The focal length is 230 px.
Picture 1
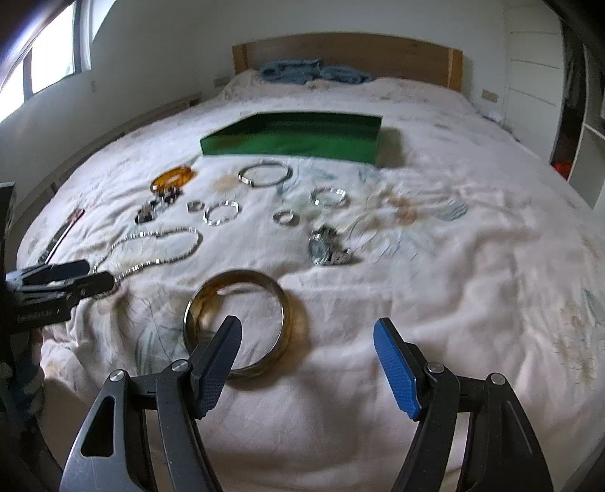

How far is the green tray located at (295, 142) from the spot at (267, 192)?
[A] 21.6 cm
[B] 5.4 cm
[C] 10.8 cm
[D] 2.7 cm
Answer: C
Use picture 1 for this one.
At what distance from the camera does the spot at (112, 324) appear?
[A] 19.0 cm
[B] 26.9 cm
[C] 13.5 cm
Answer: C
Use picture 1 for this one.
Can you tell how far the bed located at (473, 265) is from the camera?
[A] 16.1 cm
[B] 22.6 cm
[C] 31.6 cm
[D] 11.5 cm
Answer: A
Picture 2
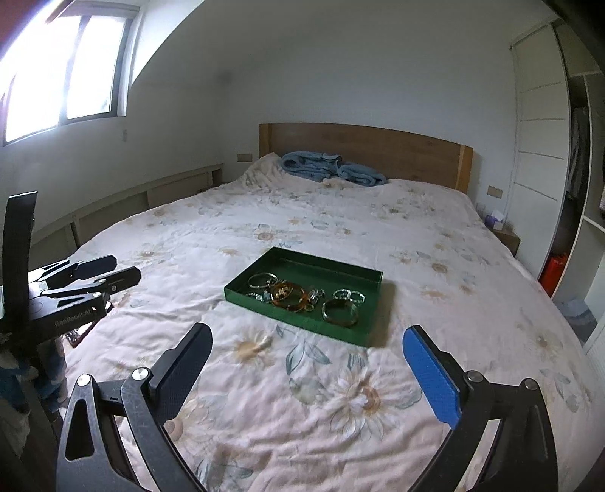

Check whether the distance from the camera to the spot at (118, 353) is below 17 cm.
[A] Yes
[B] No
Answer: B
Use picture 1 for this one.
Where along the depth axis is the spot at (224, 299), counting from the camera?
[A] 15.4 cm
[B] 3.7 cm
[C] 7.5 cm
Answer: A
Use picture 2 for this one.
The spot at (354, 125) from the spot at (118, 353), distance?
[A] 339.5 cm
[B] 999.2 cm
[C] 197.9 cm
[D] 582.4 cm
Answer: C
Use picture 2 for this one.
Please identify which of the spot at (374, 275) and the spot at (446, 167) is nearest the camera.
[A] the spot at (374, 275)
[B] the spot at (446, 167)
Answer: A
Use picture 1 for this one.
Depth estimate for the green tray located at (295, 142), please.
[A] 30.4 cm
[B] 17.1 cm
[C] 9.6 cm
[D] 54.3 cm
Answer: A
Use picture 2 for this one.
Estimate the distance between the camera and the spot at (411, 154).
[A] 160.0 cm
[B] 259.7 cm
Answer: A
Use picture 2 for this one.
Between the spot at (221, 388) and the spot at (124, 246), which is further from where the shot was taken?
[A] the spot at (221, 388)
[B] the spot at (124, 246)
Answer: B
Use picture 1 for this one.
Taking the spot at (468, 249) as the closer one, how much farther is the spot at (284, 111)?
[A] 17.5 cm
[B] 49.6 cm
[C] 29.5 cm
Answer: C
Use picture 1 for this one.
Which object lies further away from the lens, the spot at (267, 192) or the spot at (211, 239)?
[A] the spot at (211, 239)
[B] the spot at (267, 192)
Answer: B
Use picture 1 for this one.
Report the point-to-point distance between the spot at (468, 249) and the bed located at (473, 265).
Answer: 1.8 cm
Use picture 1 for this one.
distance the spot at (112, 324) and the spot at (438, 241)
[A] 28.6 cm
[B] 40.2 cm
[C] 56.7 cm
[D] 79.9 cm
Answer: A
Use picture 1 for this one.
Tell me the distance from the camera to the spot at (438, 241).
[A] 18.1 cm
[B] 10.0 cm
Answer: A
